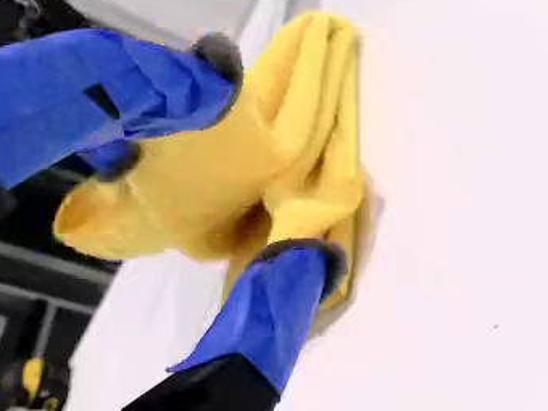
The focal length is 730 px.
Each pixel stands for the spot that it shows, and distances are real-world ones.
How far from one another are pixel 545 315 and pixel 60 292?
55.39 inches

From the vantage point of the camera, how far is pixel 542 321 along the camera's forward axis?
182mm

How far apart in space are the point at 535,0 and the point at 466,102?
0.043 meters

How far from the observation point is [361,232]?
0.982 feet

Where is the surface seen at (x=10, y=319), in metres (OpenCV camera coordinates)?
(-0.484, 0.211, 1.451)

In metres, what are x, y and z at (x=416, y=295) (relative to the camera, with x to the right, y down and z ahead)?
(0.048, 0.031, 0.243)

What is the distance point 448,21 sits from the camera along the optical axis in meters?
0.297

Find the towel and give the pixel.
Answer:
(292, 110)

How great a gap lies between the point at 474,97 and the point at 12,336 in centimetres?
131.2

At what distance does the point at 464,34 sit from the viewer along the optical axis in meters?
0.278

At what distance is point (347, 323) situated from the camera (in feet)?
0.926

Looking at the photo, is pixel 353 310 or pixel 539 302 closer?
pixel 539 302

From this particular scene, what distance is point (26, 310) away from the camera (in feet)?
4.789

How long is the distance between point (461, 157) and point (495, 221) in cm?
3.8

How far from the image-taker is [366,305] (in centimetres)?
27.2

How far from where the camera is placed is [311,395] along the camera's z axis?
0.287m

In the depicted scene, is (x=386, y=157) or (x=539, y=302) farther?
(x=386, y=157)
